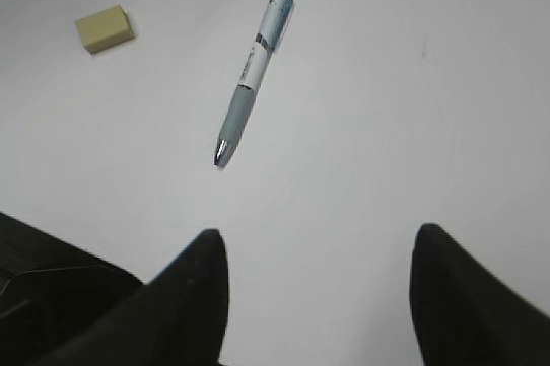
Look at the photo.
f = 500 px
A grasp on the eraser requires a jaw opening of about 3.3 centimetres.
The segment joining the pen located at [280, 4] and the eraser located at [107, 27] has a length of 11.5 centimetres.
